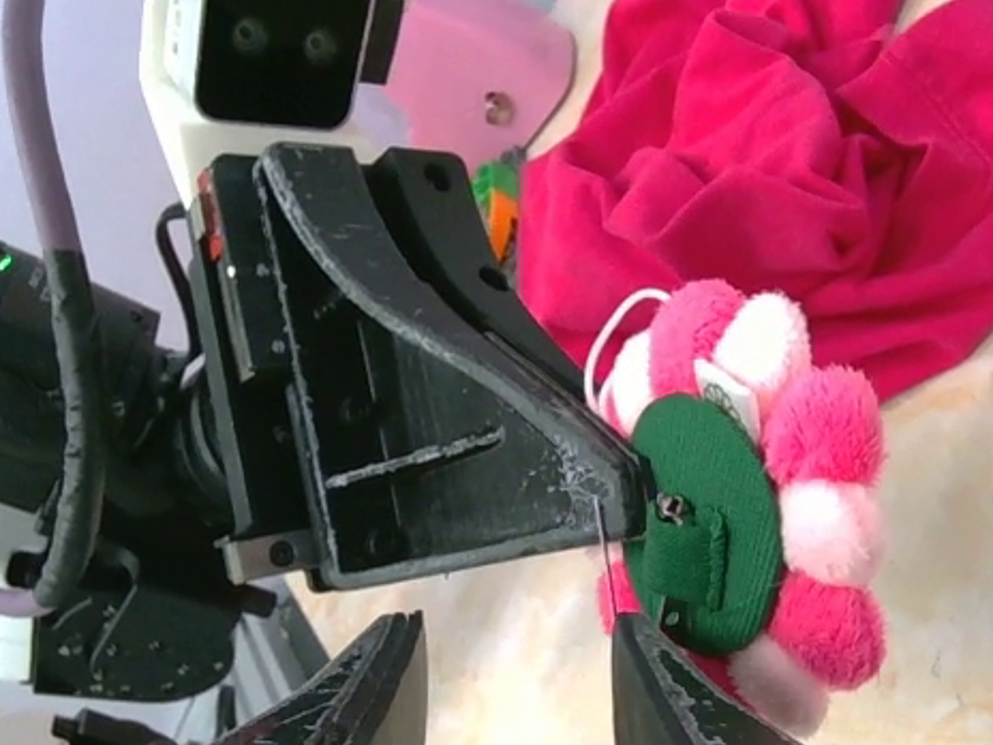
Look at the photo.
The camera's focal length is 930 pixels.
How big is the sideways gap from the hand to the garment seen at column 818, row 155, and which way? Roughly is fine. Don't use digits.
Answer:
right eighty-nine millimetres
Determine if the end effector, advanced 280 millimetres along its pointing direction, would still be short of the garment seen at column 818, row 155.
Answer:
nope
